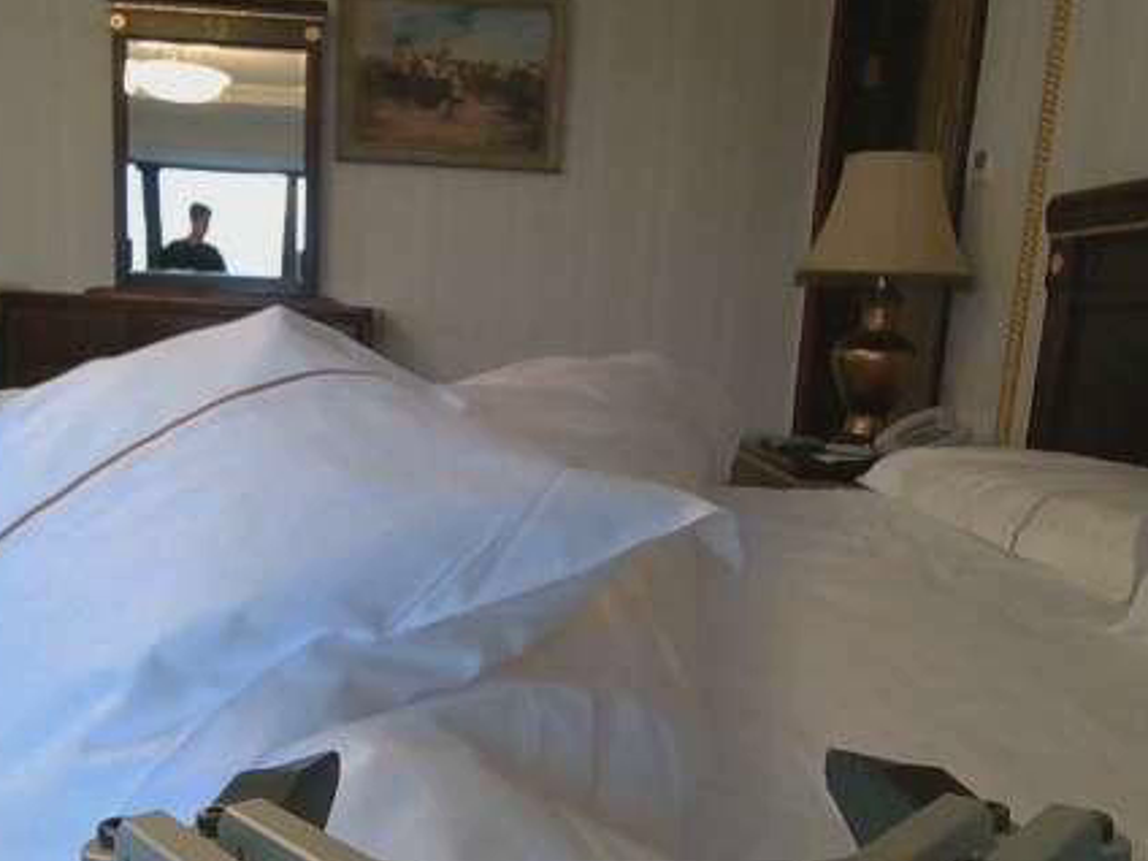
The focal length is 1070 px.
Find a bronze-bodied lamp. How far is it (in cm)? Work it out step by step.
Location: (886, 231)
Endpoints: (837, 384), (931, 156)
Apparent span = sqrt((931 - 837)^2 + (384 - 156)^2) = 247 px
Real span: about 58.3 cm
Distance from the camera = focal length * real span / apparent span = 1070 * 58.3 / 247 = 252.6 cm
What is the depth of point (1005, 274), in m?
2.497
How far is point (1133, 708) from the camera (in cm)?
94.8
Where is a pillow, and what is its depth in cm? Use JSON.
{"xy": [139, 569], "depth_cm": 45.9}
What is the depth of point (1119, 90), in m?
2.106
